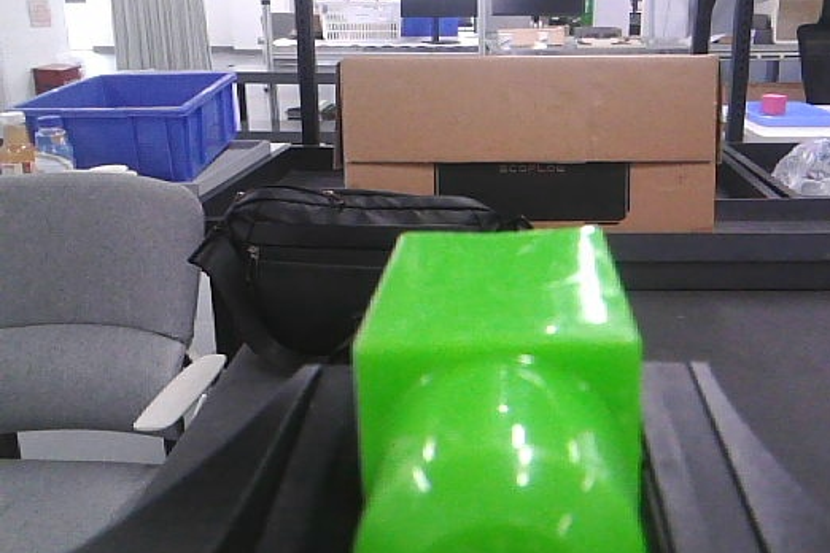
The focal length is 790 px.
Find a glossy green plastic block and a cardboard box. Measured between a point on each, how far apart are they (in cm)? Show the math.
Glossy green plastic block: at (500, 350), depth ~ 8.1 cm
Cardboard box: at (546, 119), depth ~ 94.0 cm
Difference across the image ~ 12.2 cm
Depth difference = 94.0 - 8.1 = 85.9 cm
Distance = sqrt(difference across the image**2 + depth difference**2) = sqrt(12.2**2 + 85.9**2) = 86.8 cm
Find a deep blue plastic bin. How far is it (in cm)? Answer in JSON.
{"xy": [156, 123], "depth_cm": 147.7}
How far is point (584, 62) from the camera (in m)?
0.948
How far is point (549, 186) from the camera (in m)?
0.956
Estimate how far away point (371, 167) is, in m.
0.947
